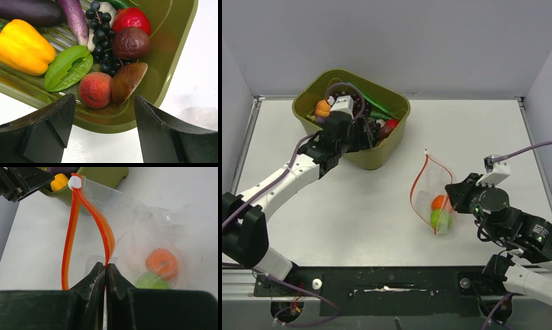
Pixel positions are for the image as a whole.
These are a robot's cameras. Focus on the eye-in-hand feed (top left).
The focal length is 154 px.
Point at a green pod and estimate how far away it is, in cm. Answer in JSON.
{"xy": [68, 68], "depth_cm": 25.5}
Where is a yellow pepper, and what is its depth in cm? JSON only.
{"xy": [20, 47], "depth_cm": 22.1}
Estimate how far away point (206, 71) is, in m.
0.450
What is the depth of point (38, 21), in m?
0.252
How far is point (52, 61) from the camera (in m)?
0.249
